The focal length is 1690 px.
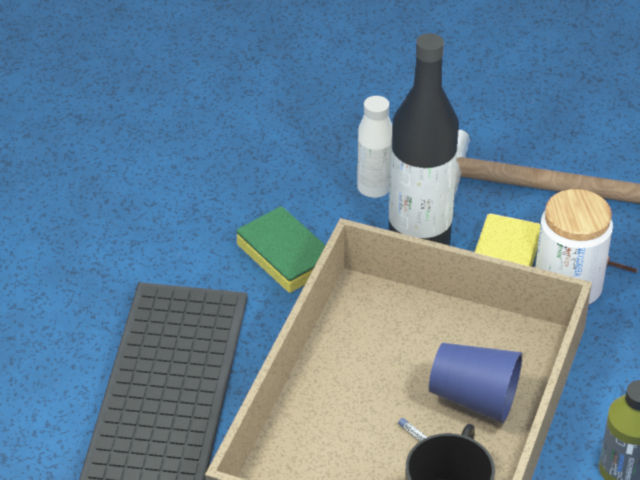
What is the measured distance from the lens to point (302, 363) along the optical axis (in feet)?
6.239

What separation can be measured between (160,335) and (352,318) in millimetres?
222

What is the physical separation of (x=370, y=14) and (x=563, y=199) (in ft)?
1.870

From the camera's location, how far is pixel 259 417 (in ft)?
5.941

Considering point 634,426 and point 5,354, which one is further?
point 5,354

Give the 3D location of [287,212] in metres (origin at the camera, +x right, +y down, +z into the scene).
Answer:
(-0.039, -0.033, 2.047)

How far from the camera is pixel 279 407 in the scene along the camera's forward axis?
6.087 feet

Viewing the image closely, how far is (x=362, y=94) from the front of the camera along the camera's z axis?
2249 mm

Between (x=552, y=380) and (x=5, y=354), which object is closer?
(x=552, y=380)

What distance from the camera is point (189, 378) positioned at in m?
1.867

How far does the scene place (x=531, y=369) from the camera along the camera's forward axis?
1.895m

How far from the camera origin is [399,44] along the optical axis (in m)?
2.326

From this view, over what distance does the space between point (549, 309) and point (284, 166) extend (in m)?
0.412

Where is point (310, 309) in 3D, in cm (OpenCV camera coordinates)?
(-1.1, 7.8, 190.6)

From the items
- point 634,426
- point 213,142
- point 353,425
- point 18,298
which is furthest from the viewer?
point 213,142

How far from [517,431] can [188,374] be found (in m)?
0.367

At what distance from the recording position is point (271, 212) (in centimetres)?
204.7
